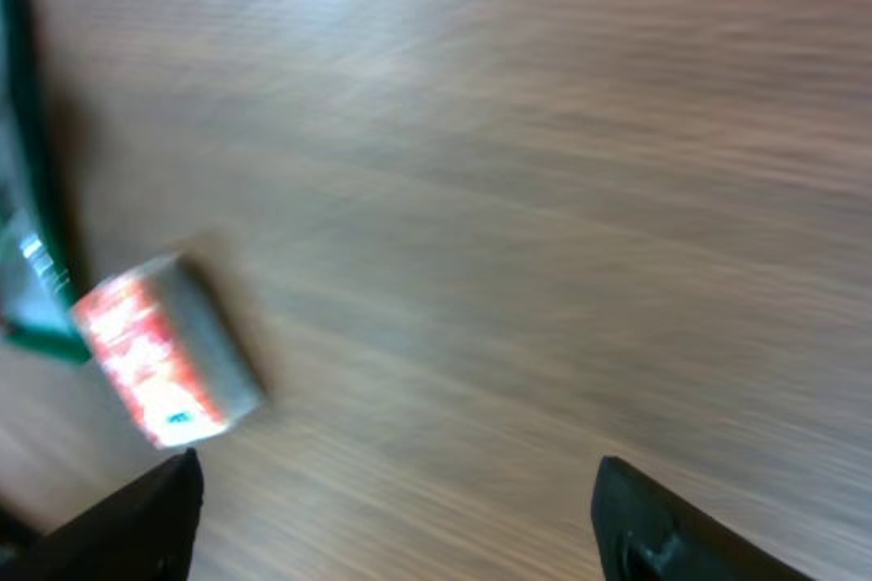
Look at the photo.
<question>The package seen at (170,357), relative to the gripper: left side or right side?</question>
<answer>left</answer>
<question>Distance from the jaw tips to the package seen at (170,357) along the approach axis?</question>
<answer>~101 millimetres</answer>
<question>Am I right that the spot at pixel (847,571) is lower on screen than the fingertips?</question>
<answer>yes</answer>
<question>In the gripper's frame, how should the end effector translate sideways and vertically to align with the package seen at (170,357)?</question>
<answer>left 88 millimetres and down 37 millimetres</answer>
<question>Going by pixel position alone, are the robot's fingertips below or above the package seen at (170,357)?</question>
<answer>below</answer>
